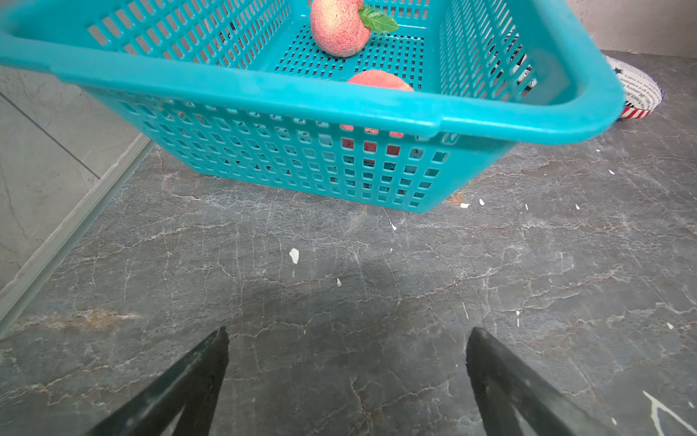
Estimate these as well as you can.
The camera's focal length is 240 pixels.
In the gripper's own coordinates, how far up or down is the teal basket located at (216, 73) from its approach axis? It's 8.9 cm up.
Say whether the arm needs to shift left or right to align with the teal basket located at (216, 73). From what I can see, left.
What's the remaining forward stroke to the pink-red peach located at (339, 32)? Looks like 24.6 cm.
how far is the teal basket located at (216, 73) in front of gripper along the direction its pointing About 3.3 cm, forward only.
